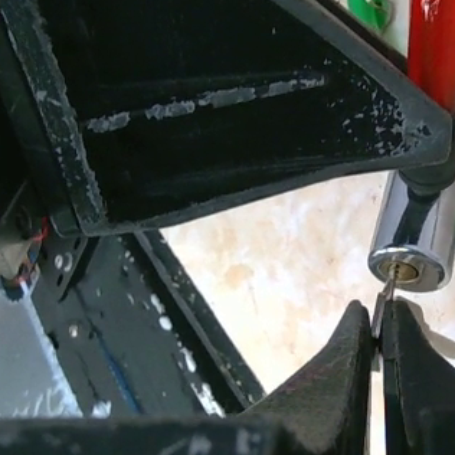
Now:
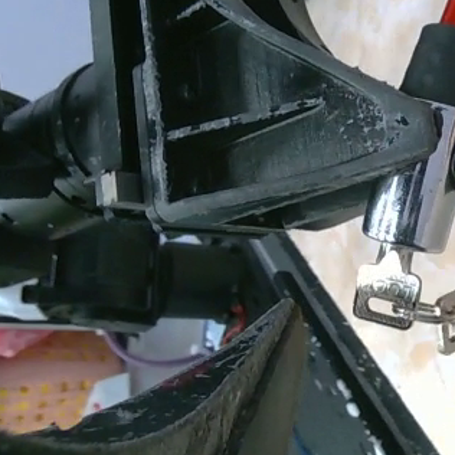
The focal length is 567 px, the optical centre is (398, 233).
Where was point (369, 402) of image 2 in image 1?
[182, 316]
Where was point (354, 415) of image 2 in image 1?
[167, 328]
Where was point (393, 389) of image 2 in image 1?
[207, 305]
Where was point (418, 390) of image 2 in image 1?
[230, 308]
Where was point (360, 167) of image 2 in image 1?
moved
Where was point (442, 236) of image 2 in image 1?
hidden
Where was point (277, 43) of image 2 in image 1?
moved
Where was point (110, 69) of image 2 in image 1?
moved
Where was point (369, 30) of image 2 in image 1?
out of view
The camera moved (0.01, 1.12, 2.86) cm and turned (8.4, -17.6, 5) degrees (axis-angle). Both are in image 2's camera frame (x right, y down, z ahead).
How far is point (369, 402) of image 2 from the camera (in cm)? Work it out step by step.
In image 1: (182, 316)
Lens distortion: small
With the camera's turn undone = (182, 316) rotated by (-8.4, 17.6, -5) degrees = (373, 406)
Shift in x = 373 - 369 = 4 px, too small to triangulate
Depth: about 32.2 cm
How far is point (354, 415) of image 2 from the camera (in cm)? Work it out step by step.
In image 1: (167, 328)
Lens distortion: small
With the camera's turn undone = (167, 328) rotated by (-8.4, 17.6, -5) degrees = (360, 419)
Shift in x = 360 - 354 = 6 px, too small to triangulate
Depth: about 32.8 cm
